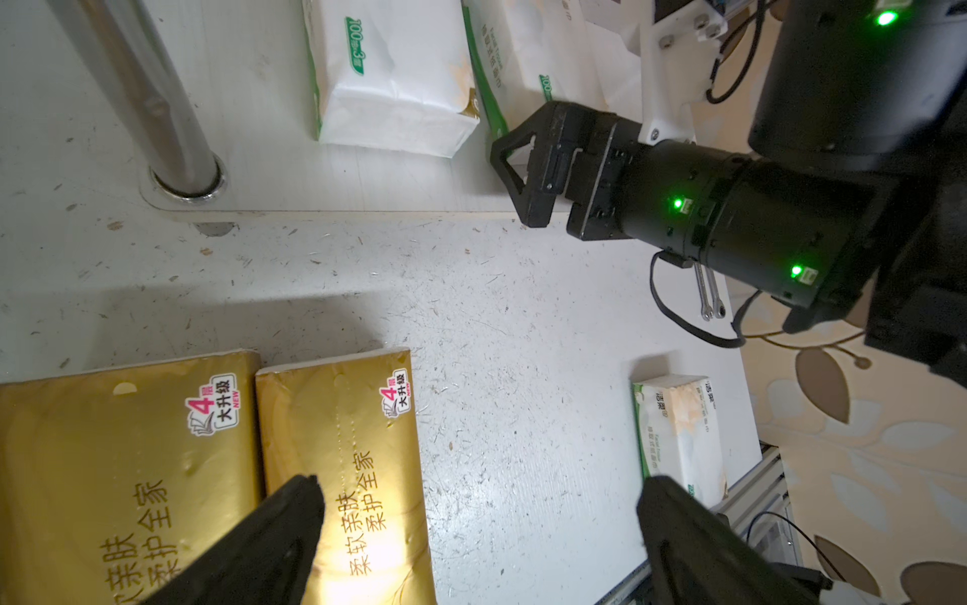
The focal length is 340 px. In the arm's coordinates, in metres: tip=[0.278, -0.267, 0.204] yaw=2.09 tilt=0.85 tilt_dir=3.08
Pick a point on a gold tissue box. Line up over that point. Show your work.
Gold tissue box: at (337, 412)
Going straight down, the gripper lands at: (376, 437)
Gap right in the image ≈ -0.021 m
Gap up in the image ≈ 0.013 m
Image right, in the arm's axes = (cos(yaw), sin(yaw)) = (cos(2.09), sin(2.09)) = (-0.496, 0.868)
Image up, in the arm's axes = (-sin(yaw), cos(yaw)) = (-0.868, -0.496)
Move = gap right × image right + gap up × image up = -0.021 × (-0.496, 0.868) + 0.013 × (-0.868, -0.496) = (-0.001, -0.025) m
Target = tip + move = (0.278, -0.267) + (-0.001, -0.025) = (0.277, -0.292) m
Length of the move = √((-0.001)² + (-0.025)²) = 0.025 m
Lined up already (within 0.02 m)? 0.025 ≥ 0.02, so no
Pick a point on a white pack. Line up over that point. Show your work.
White pack: at (391, 57)
Going straight down, the gripper lands at: (376, 437)
Gap right in the image ≈ -0.017 m (measured parallel to the ground, though from here the point appears right of the landing spot)
Gap up in the image ≈ 0.181 m
Image right, in the arm's axes = (cos(yaw), sin(yaw)) = (cos(2.09), sin(2.09)) = (-0.496, 0.868)
Image up, in the arm's axes = (-sin(yaw), cos(yaw)) = (-0.868, -0.496)
Move = gap right × image right + gap up × image up = -0.017 × (-0.496, 0.868) + 0.181 × (-0.868, -0.496) = (-0.149, -0.105) m
Target = tip + move = (0.278, -0.267) + (-0.149, -0.105) = (0.129, -0.372) m
Length of the move = √((-0.149)² + (-0.105)²) = 0.182 m
Lined up already (within 0.02 m)? 0.182 ≥ 0.02, so no
